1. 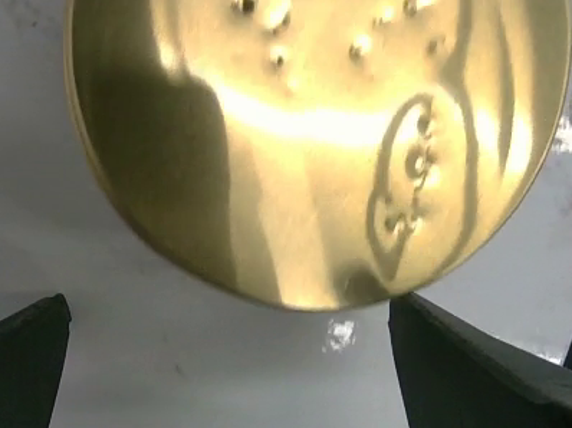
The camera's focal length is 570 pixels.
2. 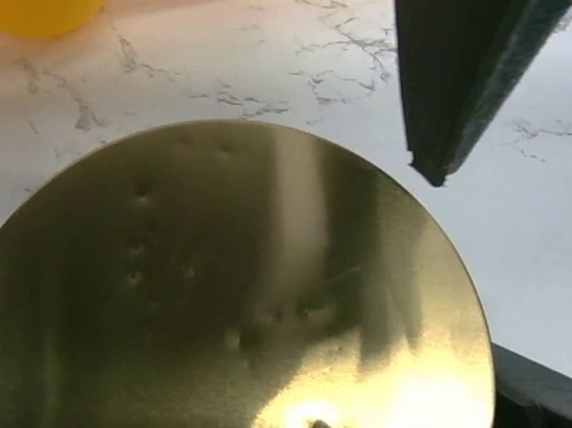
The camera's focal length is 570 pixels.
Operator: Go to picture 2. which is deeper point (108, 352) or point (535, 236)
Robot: point (535, 236)
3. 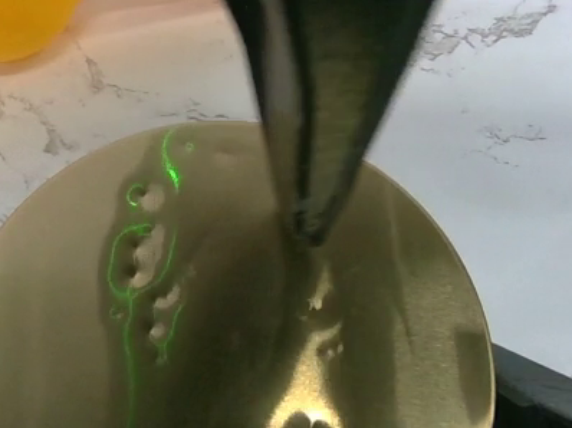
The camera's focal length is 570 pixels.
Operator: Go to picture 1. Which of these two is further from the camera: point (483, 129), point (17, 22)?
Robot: point (17, 22)
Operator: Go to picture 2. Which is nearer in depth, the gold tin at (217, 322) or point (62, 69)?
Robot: the gold tin at (217, 322)
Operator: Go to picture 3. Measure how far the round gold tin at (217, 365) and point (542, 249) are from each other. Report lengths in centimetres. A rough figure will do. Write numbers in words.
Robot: twelve centimetres
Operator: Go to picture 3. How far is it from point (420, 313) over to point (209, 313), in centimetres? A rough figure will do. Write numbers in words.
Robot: three centimetres
